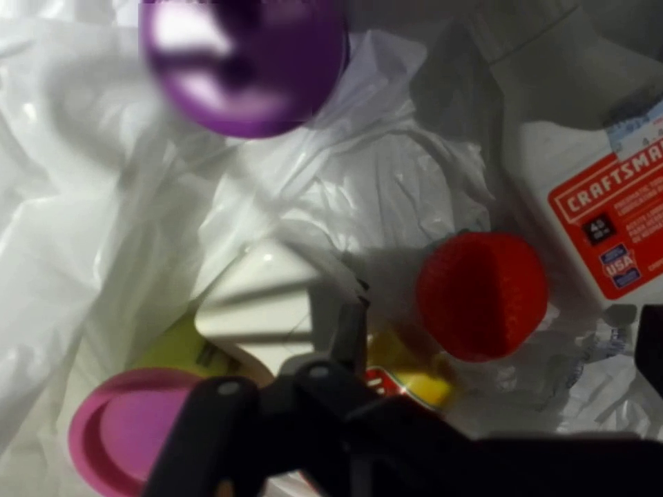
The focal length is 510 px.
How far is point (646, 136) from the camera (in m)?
0.15
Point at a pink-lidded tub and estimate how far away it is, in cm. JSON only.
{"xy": [140, 427], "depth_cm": 15.2}
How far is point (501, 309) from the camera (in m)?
0.16
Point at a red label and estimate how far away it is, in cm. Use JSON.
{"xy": [638, 213], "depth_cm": 15.8}
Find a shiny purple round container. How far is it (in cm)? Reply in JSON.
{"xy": [254, 75], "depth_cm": 11.5}
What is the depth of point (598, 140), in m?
0.15
